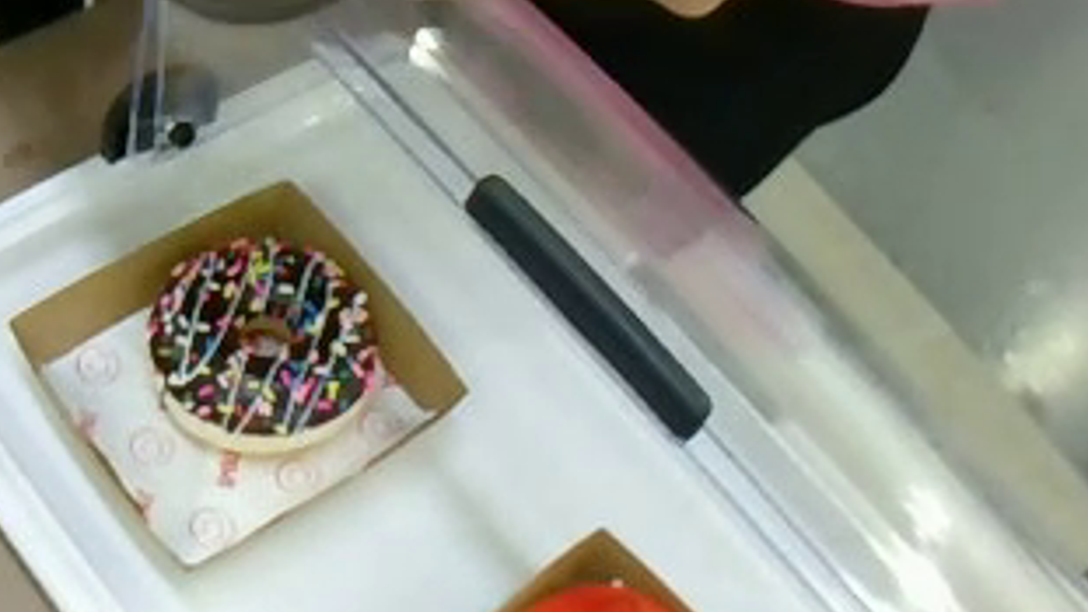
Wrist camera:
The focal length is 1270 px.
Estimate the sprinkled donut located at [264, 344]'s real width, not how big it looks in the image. 8.9 centimetres
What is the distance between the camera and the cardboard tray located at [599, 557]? 49.5 centimetres
